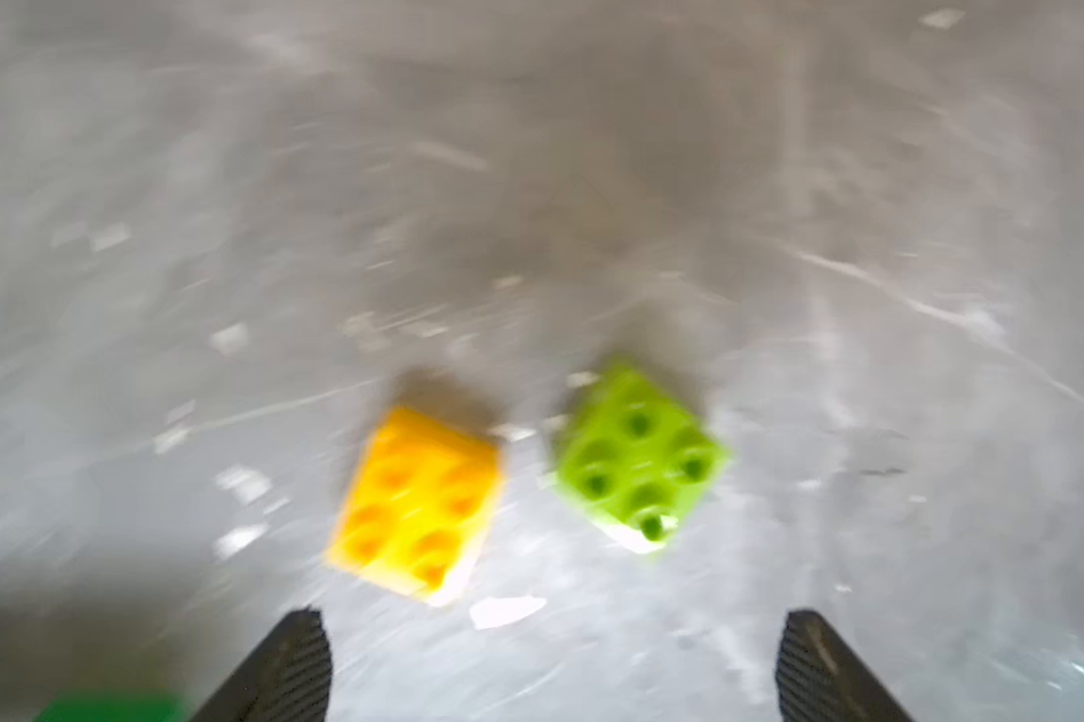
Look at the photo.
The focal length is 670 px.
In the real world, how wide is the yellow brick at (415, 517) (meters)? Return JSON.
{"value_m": 0.03}
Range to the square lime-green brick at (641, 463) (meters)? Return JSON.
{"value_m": 0.16}
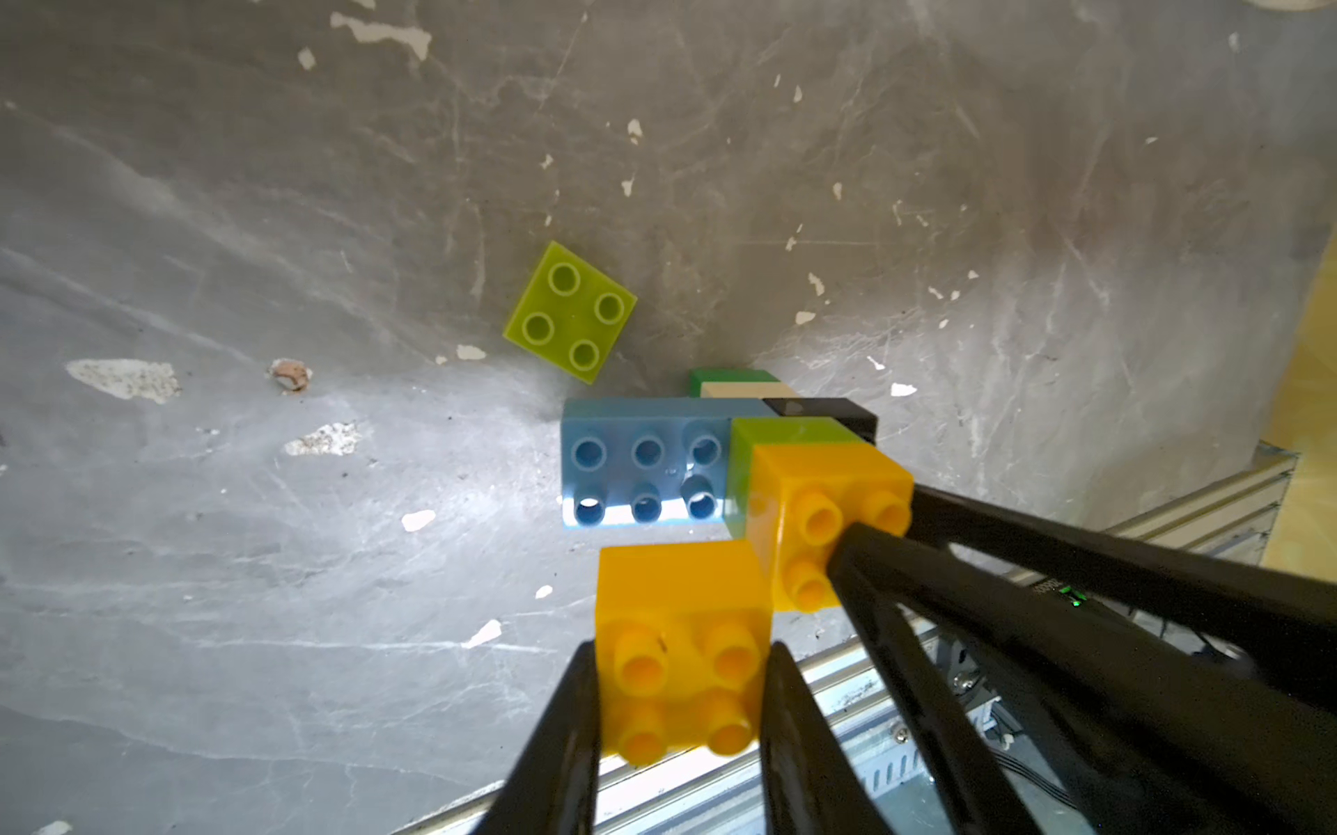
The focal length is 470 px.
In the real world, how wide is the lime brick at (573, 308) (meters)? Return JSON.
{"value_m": 0.03}
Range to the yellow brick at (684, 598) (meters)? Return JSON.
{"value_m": 0.08}
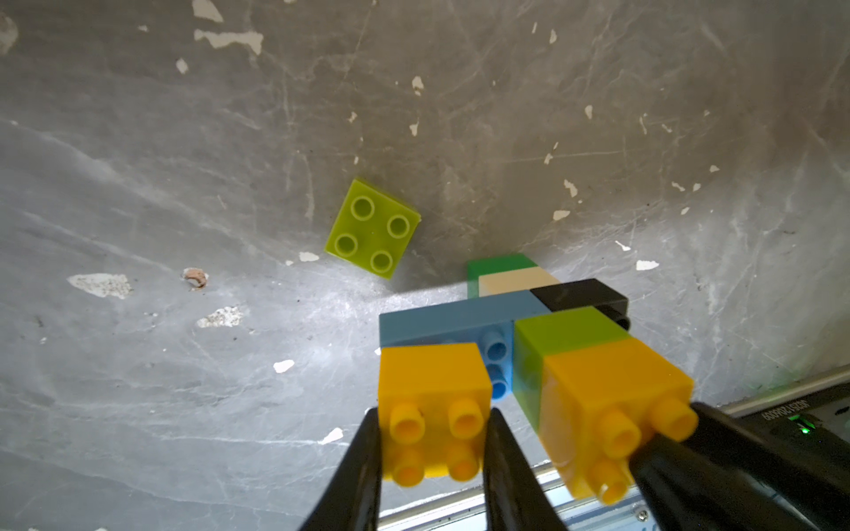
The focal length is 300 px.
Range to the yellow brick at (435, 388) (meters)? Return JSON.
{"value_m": 0.08}
